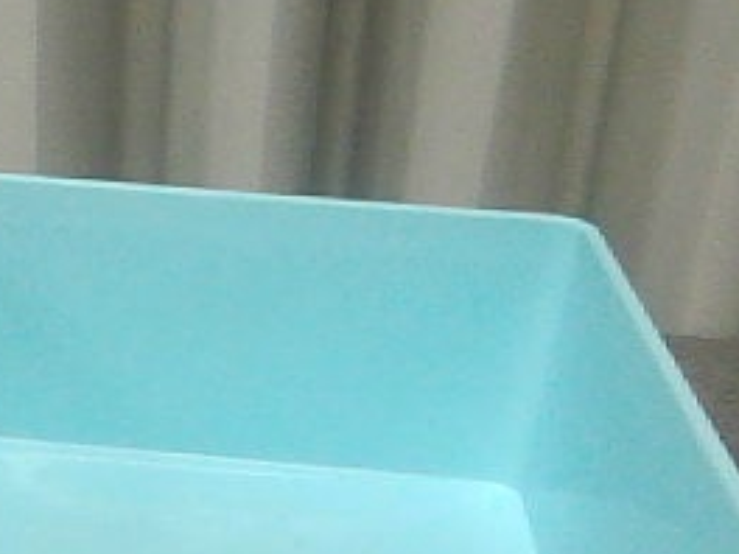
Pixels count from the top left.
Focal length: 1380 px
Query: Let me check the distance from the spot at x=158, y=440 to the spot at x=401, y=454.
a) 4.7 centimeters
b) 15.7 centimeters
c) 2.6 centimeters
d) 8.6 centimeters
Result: d
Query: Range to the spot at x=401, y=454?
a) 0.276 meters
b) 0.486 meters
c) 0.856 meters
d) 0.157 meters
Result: b
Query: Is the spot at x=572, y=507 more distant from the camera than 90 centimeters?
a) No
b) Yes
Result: a
